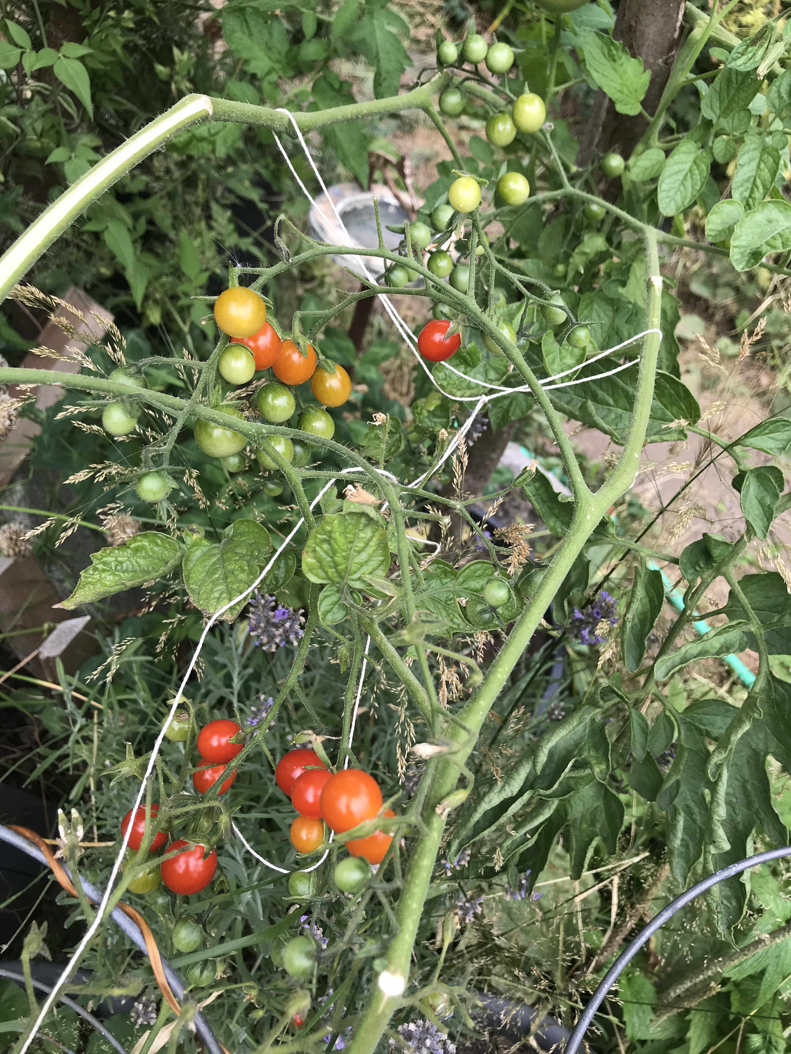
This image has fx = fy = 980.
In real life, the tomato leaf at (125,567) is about 6 cm long.
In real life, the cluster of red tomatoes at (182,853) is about 9 cm long.
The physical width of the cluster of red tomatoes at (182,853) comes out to 4 cm.
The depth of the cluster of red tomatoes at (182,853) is 43 cm.
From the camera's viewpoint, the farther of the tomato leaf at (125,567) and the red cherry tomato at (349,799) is the tomato leaf.
